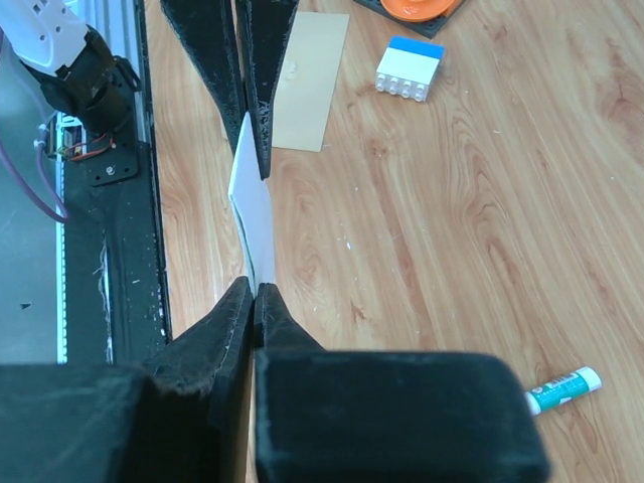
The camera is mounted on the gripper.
[request] need width of the blue-and-white brick
[1] 2.2 cm
[2] 3.7 cm
[3] 6.3 cm
[reply] [3]
[request] From this vantage point, how far off is the blue-and-white brick?
[1] 51.3 cm
[2] 78.6 cm
[reply] [1]
[request] Not the pixel distance, the real one: how far is the blue-and-white brick at pixel (412,57) from the green-and-white glue stick at pixel (575,384)?
[1] 62.2 cm
[2] 38.5 cm
[reply] [2]
[request] Give the depth of the green-and-white glue stick relative to the camera.
[1] 58.1 cm
[2] 38.2 cm
[reply] [2]
